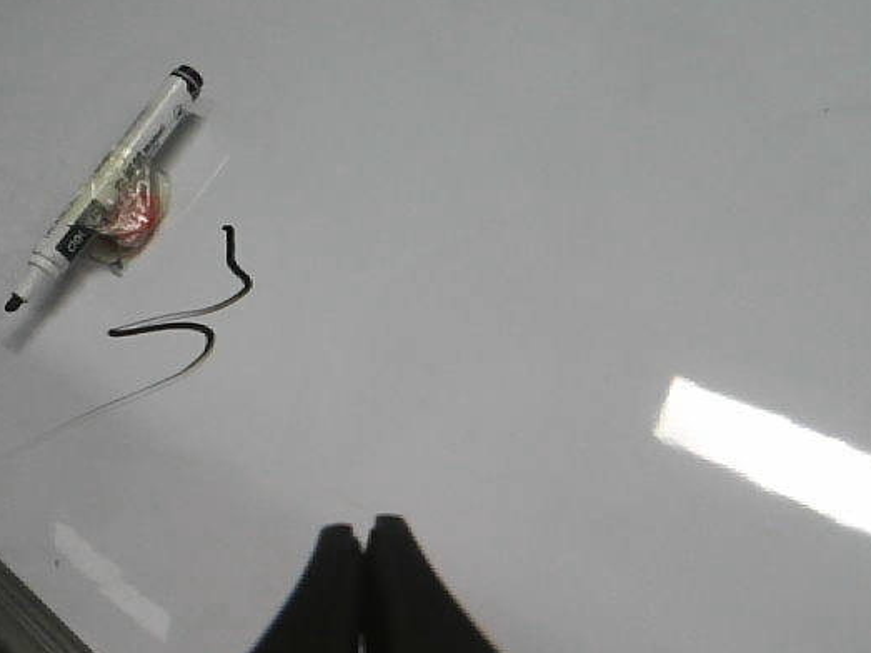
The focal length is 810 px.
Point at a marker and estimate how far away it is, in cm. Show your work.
Pixel: (150, 130)
Edge pixels: (11, 310), (195, 72)
Span in the image = √((195 - 11)² + (310 - 72)²) = 301 px
Real span ≈ 13.6 cm
Distance = focal length × real span / span in the image = 810 × 13.6 / 301 = 36.6 cm
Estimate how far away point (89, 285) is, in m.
0.356
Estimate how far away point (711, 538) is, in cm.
24.4
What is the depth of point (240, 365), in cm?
31.6
